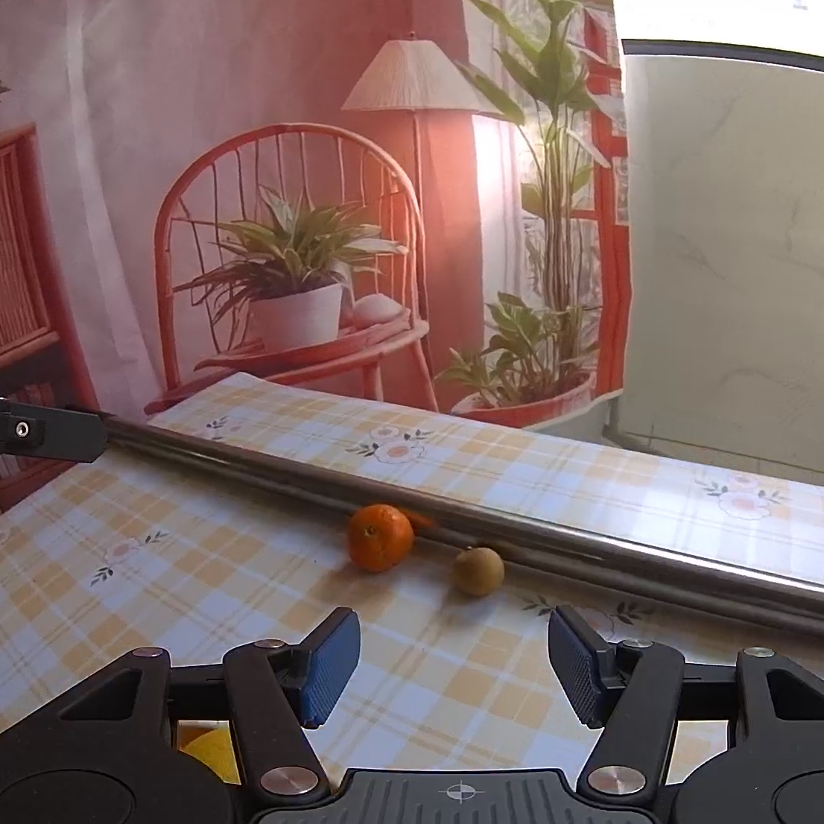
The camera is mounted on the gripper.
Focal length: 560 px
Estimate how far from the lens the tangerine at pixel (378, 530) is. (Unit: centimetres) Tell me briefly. The depth of the tangerine at pixel (378, 530) is 30.7 centimetres.
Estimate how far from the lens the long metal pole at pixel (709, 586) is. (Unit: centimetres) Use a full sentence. The depth of the long metal pole at pixel (709, 586) is 26.0 centimetres.
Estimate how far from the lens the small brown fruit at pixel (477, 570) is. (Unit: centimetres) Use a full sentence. The depth of the small brown fruit at pixel (477, 570) is 28.9 centimetres.
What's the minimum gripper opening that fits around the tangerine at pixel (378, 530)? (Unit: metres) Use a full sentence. The physical width of the tangerine at pixel (378, 530) comes out to 0.037 metres.
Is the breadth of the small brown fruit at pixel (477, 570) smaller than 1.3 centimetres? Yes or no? no
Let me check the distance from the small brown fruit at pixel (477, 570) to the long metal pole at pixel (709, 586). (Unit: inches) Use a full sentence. A straight line from the small brown fruit at pixel (477, 570) to the long metal pole at pixel (709, 586) would be 4.8 inches long.
